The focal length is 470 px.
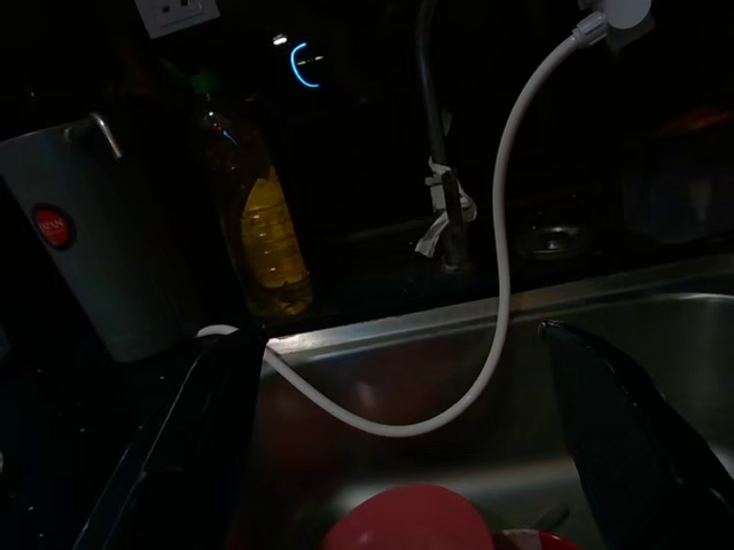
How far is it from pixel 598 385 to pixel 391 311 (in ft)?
1.273

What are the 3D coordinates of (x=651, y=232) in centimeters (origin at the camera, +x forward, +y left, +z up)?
(45.1, -28.3, 3.3)

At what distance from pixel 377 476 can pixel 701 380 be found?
33.0cm

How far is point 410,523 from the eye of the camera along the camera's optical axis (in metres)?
0.414

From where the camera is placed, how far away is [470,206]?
0.430 m

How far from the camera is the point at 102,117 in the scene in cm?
33.2

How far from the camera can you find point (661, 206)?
43.6 cm

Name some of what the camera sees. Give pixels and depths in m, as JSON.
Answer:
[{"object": "pink plate", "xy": [400, 520], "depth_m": 0.421}]

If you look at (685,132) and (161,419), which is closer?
(161,419)

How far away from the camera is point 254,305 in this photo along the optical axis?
517 mm

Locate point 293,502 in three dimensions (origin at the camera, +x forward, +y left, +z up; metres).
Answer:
(0.470, 0.073, -0.243)

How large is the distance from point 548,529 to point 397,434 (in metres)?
0.176

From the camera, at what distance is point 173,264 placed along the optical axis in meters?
0.474

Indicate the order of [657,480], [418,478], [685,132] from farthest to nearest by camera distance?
[418,478] → [685,132] → [657,480]

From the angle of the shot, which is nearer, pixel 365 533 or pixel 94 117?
pixel 94 117

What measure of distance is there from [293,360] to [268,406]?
0.163 feet

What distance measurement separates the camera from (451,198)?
0.422 metres

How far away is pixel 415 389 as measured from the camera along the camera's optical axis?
0.468m
